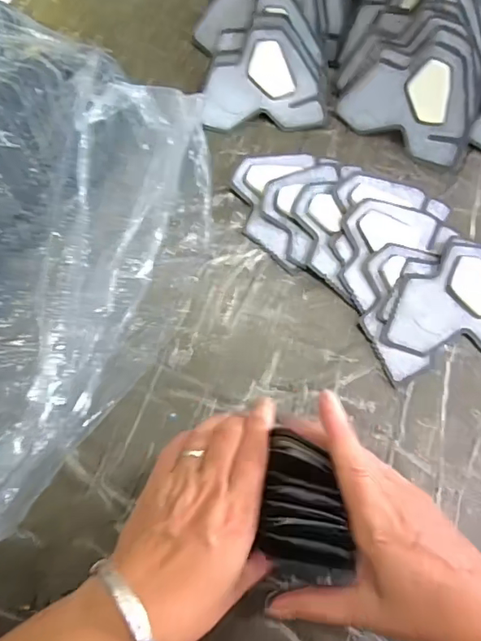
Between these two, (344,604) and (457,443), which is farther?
(457,443)

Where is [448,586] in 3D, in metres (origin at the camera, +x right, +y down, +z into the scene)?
(0.114, 0.144, 0.285)

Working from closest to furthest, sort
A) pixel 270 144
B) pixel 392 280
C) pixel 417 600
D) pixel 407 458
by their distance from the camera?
pixel 417 600
pixel 407 458
pixel 392 280
pixel 270 144

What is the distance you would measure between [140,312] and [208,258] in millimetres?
77

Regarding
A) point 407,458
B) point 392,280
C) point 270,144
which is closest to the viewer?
point 407,458

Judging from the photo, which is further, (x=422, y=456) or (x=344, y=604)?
(x=422, y=456)

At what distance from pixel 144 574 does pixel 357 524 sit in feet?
0.394

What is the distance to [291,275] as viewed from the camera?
465 millimetres

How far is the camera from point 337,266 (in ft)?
1.511

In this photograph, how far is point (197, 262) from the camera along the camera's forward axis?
1.529ft

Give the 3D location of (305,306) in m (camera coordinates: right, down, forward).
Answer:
(0.057, -0.013, 0.457)

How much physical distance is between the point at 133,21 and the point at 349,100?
0.852ft

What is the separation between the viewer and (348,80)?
51.5cm

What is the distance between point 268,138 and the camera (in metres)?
0.519

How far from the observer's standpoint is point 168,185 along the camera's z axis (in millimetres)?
477

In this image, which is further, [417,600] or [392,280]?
[392,280]

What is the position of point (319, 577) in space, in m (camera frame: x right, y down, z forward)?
(0.057, 0.183, 0.377)

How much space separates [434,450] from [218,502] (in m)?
0.196

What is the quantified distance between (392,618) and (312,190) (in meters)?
0.340

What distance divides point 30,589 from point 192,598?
0.160 metres

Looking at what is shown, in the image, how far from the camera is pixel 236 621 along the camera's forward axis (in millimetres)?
366

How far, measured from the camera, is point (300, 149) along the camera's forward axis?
512mm

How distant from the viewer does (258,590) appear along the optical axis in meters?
0.372
